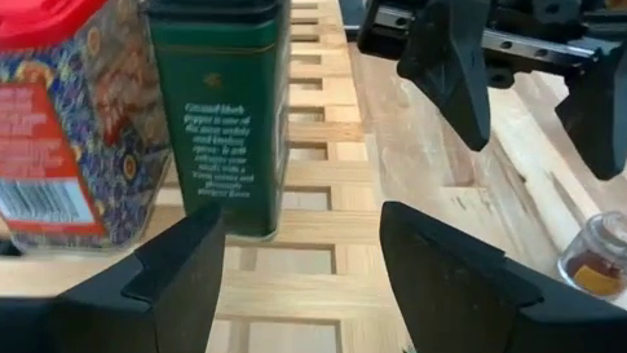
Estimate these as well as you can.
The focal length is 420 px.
<question>If I add a logo on one half, which half keeps it off the red smoked paprika tin at pixel <18, 34>, left or right? Answer in JSON.</question>
<answer>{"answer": "right"}</answer>
<question>If the jar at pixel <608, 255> were knocked straight sideways toward the closer of the photo's left and right edges, which edge would it head for, right or left? Answer in JSON.</question>
<answer>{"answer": "right"}</answer>
